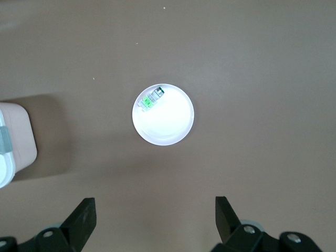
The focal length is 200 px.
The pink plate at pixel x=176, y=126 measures 0.185 m across.
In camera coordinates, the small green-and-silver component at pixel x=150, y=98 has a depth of 0.591 m.
